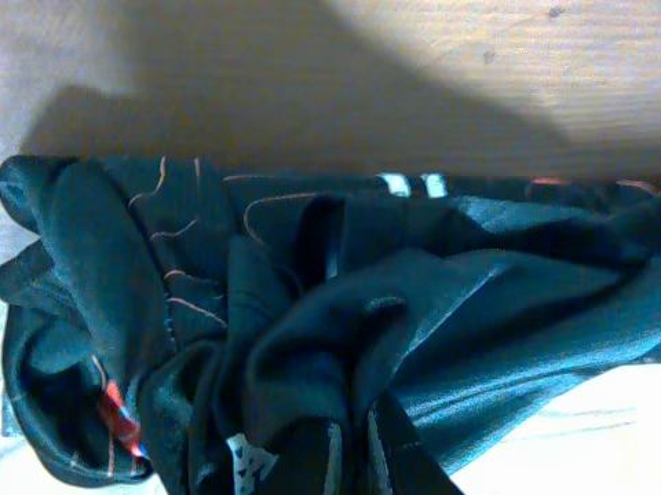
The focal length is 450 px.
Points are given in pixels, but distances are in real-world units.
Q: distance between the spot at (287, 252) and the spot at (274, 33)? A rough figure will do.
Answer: about 85 mm
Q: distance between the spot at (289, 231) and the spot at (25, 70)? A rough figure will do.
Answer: about 104 mm
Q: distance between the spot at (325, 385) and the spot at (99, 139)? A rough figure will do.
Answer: about 129 mm
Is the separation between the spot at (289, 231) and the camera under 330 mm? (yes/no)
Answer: yes
